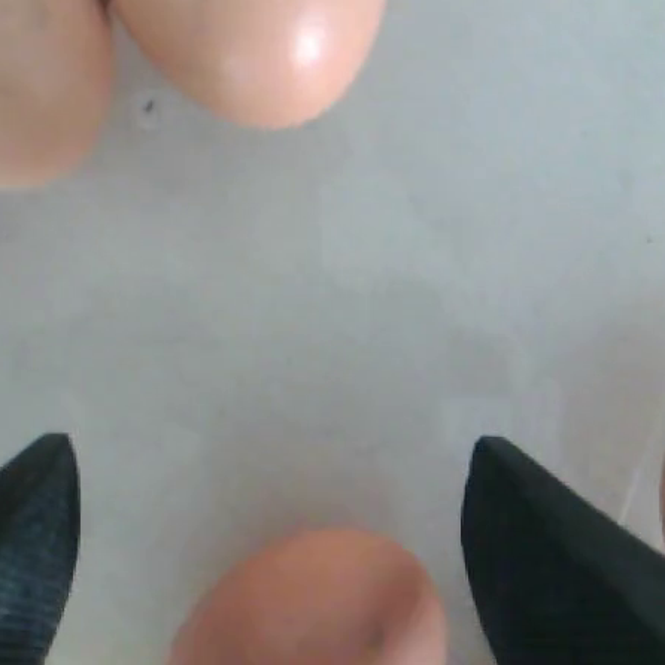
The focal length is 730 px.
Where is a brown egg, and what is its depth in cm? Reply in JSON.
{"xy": [264, 42], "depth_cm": 9.8}
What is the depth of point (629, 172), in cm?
14.8
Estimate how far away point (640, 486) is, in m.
0.16
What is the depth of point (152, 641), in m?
0.16
